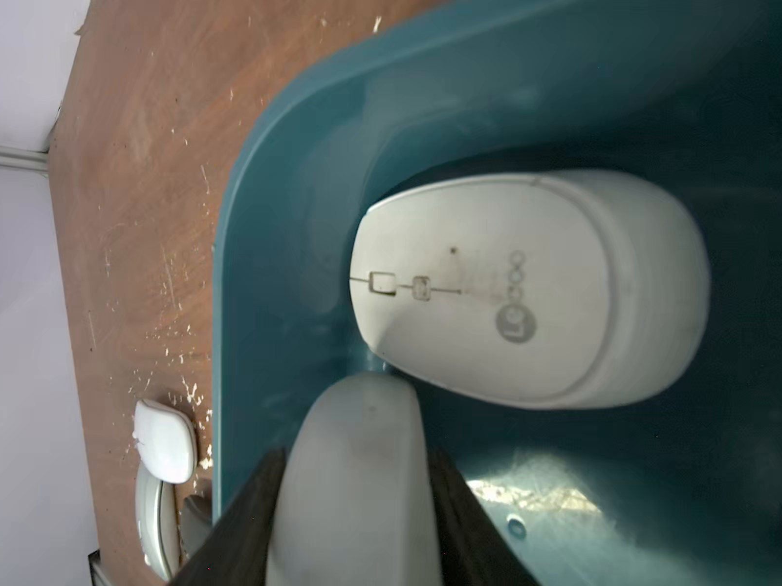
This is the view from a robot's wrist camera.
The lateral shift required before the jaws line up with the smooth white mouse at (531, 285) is 4.0 cm to the right.
